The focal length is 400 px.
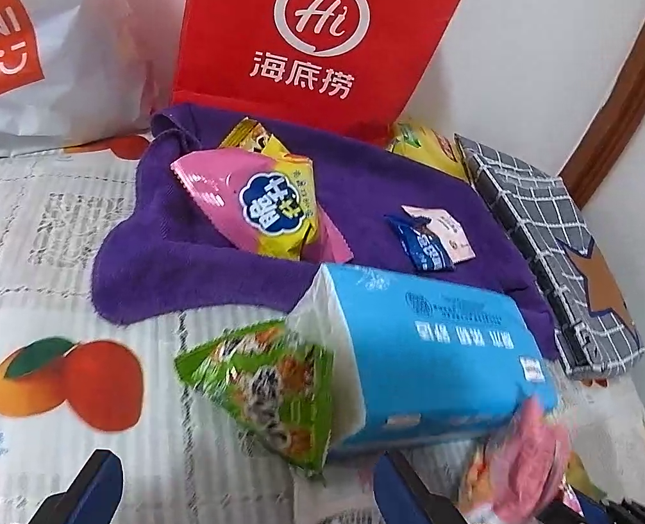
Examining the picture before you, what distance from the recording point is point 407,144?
439 millimetres

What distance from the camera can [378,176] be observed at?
41.3 cm

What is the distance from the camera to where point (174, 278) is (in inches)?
7.72

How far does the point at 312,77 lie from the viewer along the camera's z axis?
34.5 centimetres

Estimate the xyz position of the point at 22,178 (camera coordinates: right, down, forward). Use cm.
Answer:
(-22.7, -8.1, 24.1)

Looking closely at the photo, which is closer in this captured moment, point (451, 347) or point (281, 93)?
point (451, 347)

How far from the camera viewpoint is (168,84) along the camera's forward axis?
1.179ft

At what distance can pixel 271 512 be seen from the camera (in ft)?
0.493

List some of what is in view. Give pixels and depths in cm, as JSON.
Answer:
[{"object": "blue tissue pack", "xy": [435, 356], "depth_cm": 17.9}, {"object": "green snack packet", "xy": [268, 394], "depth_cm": 15.3}, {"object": "purple towel", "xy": [204, 266], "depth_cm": 20.0}, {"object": "yellow packet", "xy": [422, 154], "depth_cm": 44.7}, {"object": "red paper bag", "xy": [313, 22], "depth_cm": 30.6}, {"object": "small blue packet", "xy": [429, 240], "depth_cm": 33.5}]

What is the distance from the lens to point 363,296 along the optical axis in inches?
7.37

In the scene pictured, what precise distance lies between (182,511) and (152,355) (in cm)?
8.2

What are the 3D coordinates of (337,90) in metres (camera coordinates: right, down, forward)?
(0.021, -0.167, 0.358)

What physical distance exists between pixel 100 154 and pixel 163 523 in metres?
0.290

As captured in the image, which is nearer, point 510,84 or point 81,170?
point 81,170

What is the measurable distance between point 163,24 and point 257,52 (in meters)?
0.132

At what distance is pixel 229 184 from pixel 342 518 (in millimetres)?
177

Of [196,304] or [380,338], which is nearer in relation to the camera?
[380,338]

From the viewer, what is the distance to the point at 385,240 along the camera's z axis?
0.336 metres
